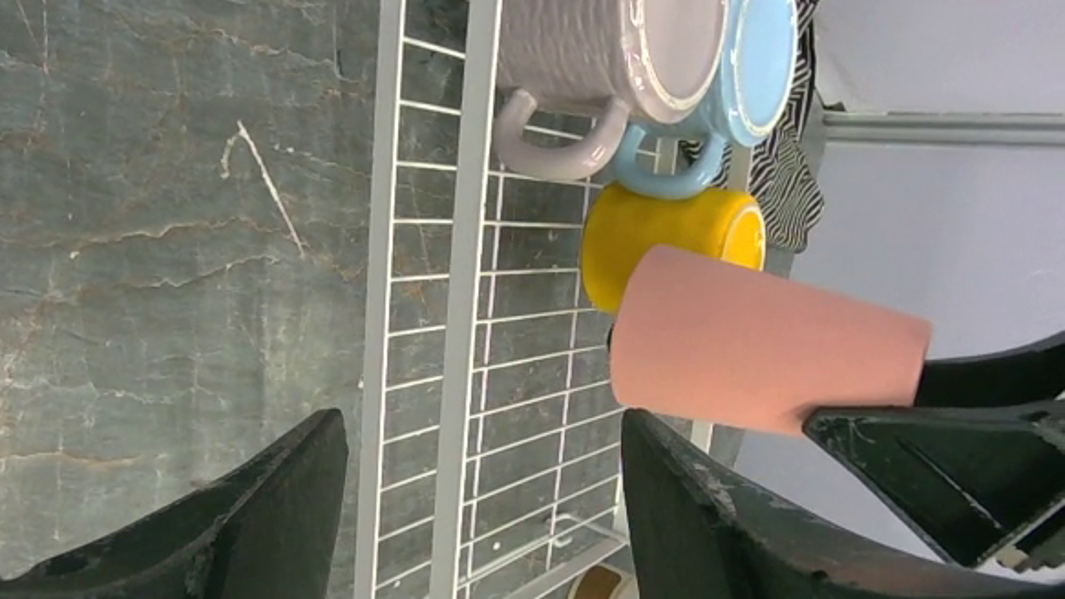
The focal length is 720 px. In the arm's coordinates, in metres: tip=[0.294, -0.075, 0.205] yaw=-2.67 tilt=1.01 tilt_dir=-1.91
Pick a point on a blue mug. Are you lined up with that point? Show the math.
Blue mug: pixel (742, 106)
Where the gripper would land if lowered vertically: (97, 299)
Error right in the image ≈ 0.285 m
Error up in the image ≈ 0.076 m
Image right, in the arm's axes = (cos(yaw), sin(yaw)) = (cos(-2.67), sin(-2.67)) = (-0.891, -0.454)
Image up, in the arm's axes = (-sin(yaw), cos(yaw)) = (0.454, -0.891)
Move = error right × image right + error up × image up = 0.285 × (-0.891, -0.454) + 0.076 × (0.454, -0.891) = (-0.219, -0.197) m
Goal = tip + move = (0.294, -0.075) + (-0.219, -0.197) = (0.075, -0.272) m
Distance to move = √((-0.219)² + (-0.197)²) = 0.295 m
Lined up (within 0.02 m)? 0.295 ≥ 0.02, so no
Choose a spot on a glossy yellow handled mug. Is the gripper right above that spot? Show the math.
Glossy yellow handled mug: pixel (718, 225)
Where the gripper would land if lowered vertically: (97, 299)
Error right in the image ≈ 0.277 m
Error up in the image ≈ 0.013 m
Image right, in the arm's axes = (cos(yaw), sin(yaw)) = (cos(-2.67), sin(-2.67)) = (-0.891, -0.454)
Image up, in the arm's axes = (-sin(yaw), cos(yaw)) = (0.454, -0.891)
Move = error right × image right + error up × image up = 0.277 × (-0.891, -0.454) + 0.013 × (0.454, -0.891) = (-0.241, -0.137) m
Goal = tip + move = (0.294, -0.075) + (-0.241, -0.137) = (0.053, -0.212) m
Distance to move = √((-0.241)² + (-0.137)²) = 0.277 m
Lined up (within 0.02 m)? 0.277 ≥ 0.02, so no
